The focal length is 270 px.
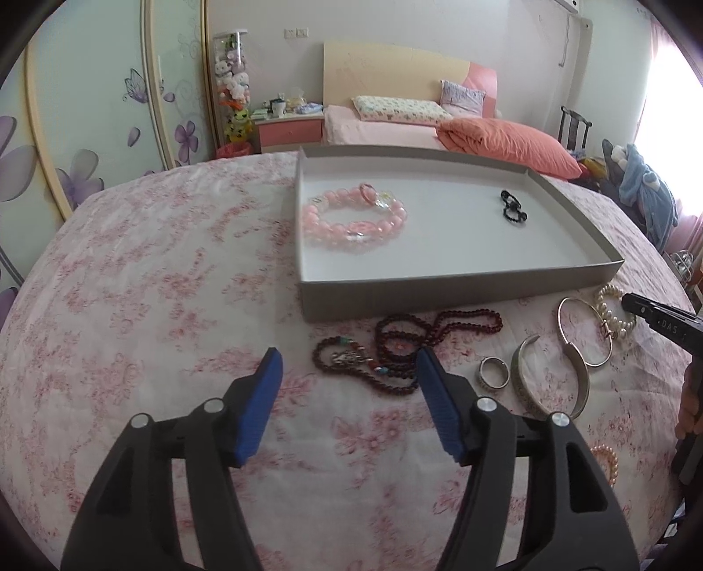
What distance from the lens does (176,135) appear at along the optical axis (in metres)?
1.140

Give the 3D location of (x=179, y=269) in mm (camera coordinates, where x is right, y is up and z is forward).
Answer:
(-136, 13, 183)

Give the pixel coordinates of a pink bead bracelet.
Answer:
[356,219]

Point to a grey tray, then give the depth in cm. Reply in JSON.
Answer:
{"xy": [457, 289], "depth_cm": 15.1}

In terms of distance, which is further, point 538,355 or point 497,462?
point 538,355

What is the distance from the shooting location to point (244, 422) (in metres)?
0.070

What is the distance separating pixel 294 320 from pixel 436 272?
0.349ft

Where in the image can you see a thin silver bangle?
(584, 330)

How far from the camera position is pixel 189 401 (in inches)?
4.67

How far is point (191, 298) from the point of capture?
166mm

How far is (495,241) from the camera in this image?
22.3 cm

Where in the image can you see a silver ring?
[494, 373]

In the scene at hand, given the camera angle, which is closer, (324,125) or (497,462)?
(497,462)

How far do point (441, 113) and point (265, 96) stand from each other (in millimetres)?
1321

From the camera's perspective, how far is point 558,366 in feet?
0.457

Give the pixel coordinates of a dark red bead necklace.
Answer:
(408, 346)

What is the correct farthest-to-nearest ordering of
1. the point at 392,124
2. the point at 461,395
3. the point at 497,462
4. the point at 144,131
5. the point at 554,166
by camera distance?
the point at 392,124 → the point at 554,166 → the point at 144,131 → the point at 461,395 → the point at 497,462

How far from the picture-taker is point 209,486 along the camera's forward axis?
4.4 centimetres

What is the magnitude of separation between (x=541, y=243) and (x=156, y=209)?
0.429 m

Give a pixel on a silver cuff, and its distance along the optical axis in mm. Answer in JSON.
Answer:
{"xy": [554, 373], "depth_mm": 136}

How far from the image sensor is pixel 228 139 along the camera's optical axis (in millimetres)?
1689

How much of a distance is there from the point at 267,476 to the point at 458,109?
231.6 cm

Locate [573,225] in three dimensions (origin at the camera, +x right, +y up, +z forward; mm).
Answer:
(280, 76, 246)
